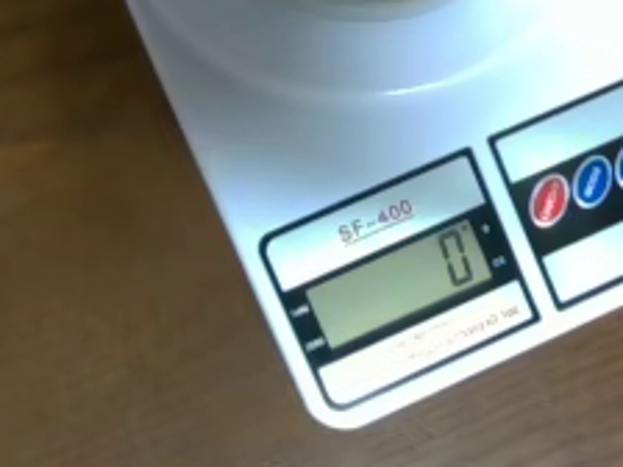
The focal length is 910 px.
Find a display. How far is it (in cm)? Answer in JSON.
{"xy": [435, 268], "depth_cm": 26.4}
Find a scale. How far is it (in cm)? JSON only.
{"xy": [471, 159], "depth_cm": 26.4}
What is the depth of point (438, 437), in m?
0.279
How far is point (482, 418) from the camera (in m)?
0.280
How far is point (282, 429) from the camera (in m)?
0.275
